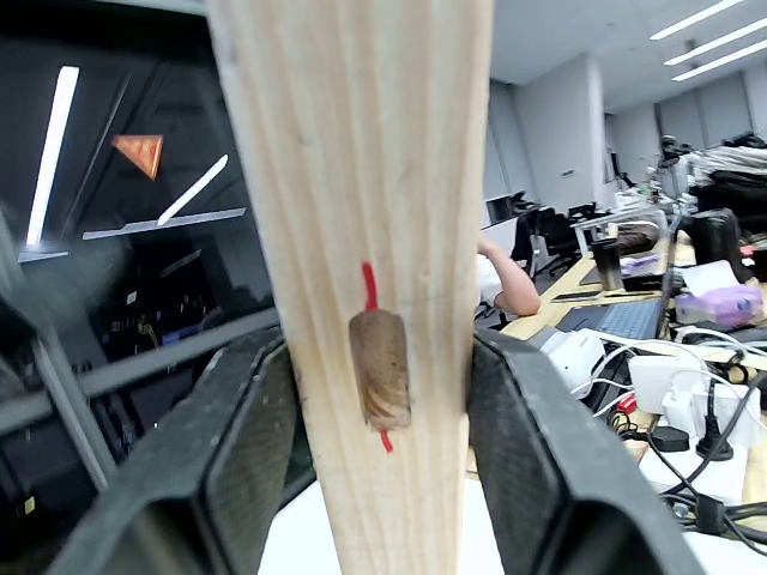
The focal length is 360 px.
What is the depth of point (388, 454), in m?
0.093
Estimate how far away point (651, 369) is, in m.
0.509
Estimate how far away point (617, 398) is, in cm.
58.6
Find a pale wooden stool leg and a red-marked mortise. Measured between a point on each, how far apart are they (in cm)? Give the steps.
Pale wooden stool leg: at (360, 180), depth ≈ 6.5 cm
Red-marked mortise: at (379, 371), depth ≈ 8.2 cm
Difference across the image ≈ 3.8 cm
Depth difference = 8.2 - 6.5 = 1.7 cm
Total distance = √(difference across the image² + depth difference²) = √(3.8² + 1.7²) = 4.2 cm
